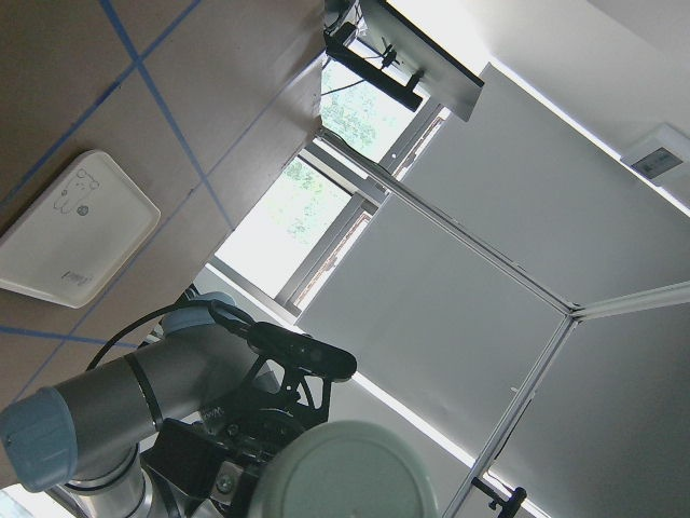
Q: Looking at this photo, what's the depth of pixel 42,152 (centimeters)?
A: 58.9 cm.
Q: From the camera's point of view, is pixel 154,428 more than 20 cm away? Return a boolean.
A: True
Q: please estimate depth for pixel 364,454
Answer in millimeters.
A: 234 mm.
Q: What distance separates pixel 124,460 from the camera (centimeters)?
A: 44.7 cm.
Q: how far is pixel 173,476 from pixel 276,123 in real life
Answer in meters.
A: 1.003 m.
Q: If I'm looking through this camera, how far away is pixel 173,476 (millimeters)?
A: 260 mm.
